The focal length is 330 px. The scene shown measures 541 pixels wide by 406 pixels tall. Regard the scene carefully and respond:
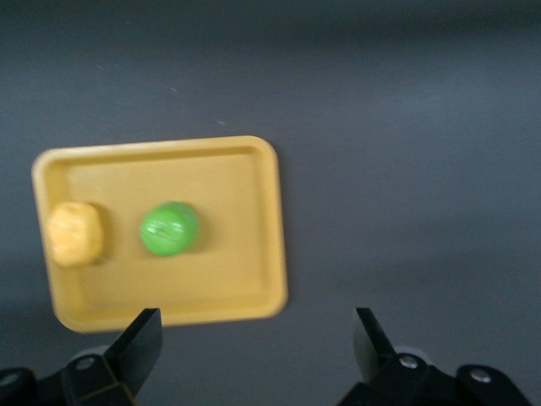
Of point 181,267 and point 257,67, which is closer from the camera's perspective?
point 257,67

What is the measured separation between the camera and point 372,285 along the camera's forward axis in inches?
20.28

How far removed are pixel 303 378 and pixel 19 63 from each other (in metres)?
0.631

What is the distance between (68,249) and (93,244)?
0.032 metres

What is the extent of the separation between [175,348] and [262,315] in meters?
0.155

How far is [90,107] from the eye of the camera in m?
0.463

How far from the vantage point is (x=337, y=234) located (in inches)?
19.78

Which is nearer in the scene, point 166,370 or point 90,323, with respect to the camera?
point 90,323

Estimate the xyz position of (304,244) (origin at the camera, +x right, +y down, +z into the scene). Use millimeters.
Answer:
(49, 62, 502)

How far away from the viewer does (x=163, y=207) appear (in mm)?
450

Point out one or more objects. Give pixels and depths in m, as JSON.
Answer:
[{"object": "tray", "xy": [254, 278], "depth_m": 0.504}, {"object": "potato", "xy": [75, 233], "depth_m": 0.440}, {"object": "apple", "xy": [170, 229], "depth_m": 0.431}]

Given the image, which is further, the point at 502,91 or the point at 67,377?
the point at 502,91

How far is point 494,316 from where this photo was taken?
0.533 meters

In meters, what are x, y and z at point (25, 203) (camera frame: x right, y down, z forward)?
(-0.363, -0.001, 0.476)

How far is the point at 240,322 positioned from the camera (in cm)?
51.2

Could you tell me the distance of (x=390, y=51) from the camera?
473 millimetres

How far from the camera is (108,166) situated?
0.475 m

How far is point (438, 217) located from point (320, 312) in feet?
0.775
